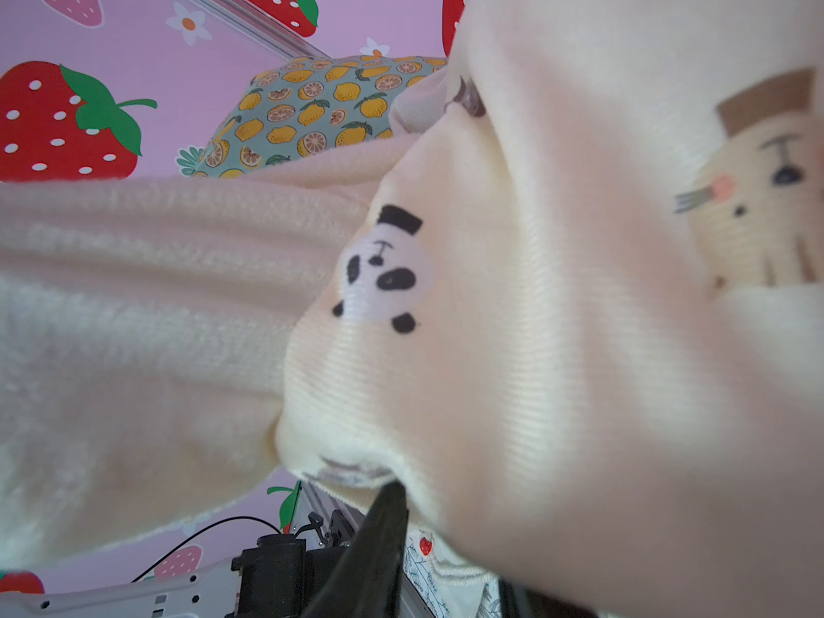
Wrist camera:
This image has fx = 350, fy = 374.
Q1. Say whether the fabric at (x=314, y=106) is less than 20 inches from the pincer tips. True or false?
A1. True

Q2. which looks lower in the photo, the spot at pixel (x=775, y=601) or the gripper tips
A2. The spot at pixel (x=775, y=601)

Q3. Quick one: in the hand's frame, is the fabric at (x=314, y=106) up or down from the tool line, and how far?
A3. Up 3.8 inches

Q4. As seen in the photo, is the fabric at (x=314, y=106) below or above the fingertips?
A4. Above

